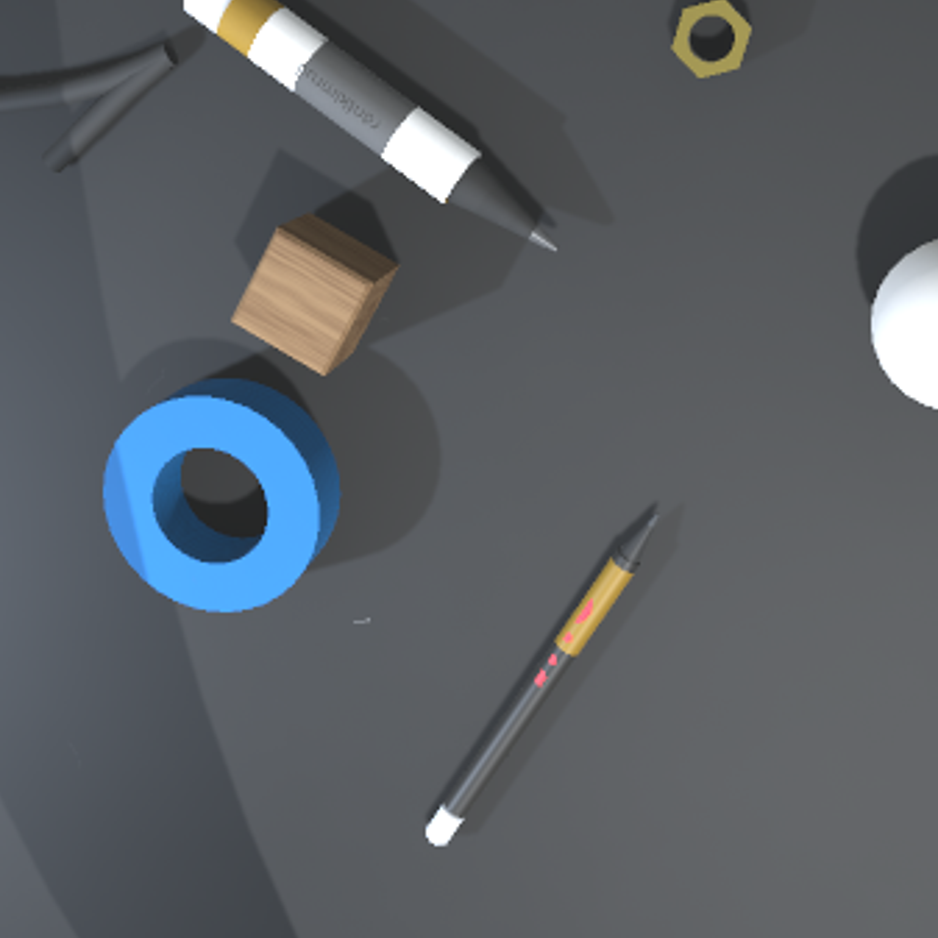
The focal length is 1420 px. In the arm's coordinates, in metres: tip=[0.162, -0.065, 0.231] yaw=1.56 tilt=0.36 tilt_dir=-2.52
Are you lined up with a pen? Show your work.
Pen: pixel (538, 686)
Going straight down, the gripper lands at: (681, 268)
Error right in the picture ≈ -0.035 m
Error up in the picture ≈ -0.111 m
Picture right, in the arm's axes = (cos(yaw), sin(yaw)) = (cos(1.56), sin(1.56)) = (0.011, 1.000)
Picture up, in the arm's axes = (-sin(yaw), cos(yaw)) = (-1.000, 0.011)
Move = error right × picture right + error up × picture up = -0.035 × (0.011, 1.000) + (-0.111) × (-1.000, 0.011) = (0.111, -0.036) m
Target = tip + move = (0.162, -0.065) + (0.111, -0.036) = (0.273, -0.101) m
Length of the move = √(0.111² + (-0.036)²) = 0.117 m
Lined up (within 0.02 m)? 0.117 ≥ 0.02, so no
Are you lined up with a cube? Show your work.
Cube: pixel (313, 293)
Going straight down, the gripper lands at: (681, 268)
Error right in the picture ≈ -0.086 m
Error up in the picture ≈ -0.003 m
Picture right, in the arm's axes = (cos(yaw), sin(yaw)) = (cos(1.56), sin(1.56)) = (0.011, 1.000)
Picture up, in the arm's axes = (-sin(yaw), cos(yaw)) = (-1.000, 0.011)
Move = error right × picture right + error up × picture up = -0.086 × (0.011, 1.000) + (-0.003) × (-1.000, 0.011) = (0.002, -0.086) m
Target = tip + move = (0.162, -0.065) + (0.002, -0.086) = (0.164, -0.151) m
Length of the move = √(0.002² + (-0.086)²) = 0.086 m
Lined up (within 0.02 m)? 0.086 ≥ 0.02, so no
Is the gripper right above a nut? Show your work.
Nut: pixel (691, 20)
Going straight down, the gripper lands at: (681, 268)
Error right in the picture ≈ 0.002 m
Error up in the picture ≈ 0.059 m
Picture right, in the arm's axes = (cos(yaw), sin(yaw)) = (cos(1.56), sin(1.56)) = (0.011, 1.000)
Picture up, in the arm's axes = (-sin(yaw), cos(yaw)) = (-1.000, 0.011)
Move = error right × picture right + error up × picture up = 0.002 × (0.011, 1.000) + 0.059 × (-1.000, 0.011) = (-0.059, 0.003) m
Target = tip + move = (0.162, -0.065) + (-0.059, 0.003) = (0.103, -0.062) m
Length of the move = √((-0.059)² + 0.003²) = 0.059 m
Lined up (within 0.02 m)? 0.059 ≥ 0.02, so no
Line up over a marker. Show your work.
Marker: pixel (354, 98)
Going straight down, the gripper lands at: (681, 268)
Error right in the picture ≈ -0.076 m
Error up in the picture ≈ 0.042 m
Picture right, in the arm's axes = (cos(yaw), sin(yaw)) = (cos(1.56), sin(1.56)) = (0.011, 1.000)
Picture up, in the arm's axes = (-sin(yaw), cos(yaw)) = (-1.000, 0.011)
Move = error right × picture right + error up × picture up = -0.076 × (0.011, 1.000) + 0.042 × (-1.000, 0.011) = (-0.043, -0.076) m
Target = tip + move = (0.162, -0.065) + (-0.043, -0.076) = (0.119, -0.141) m
Length of the move = √((-0.043)² + (-0.076)²) = 0.087 m
Lined up already (within 0.02 m)? 0.087 ≥ 0.02, so no
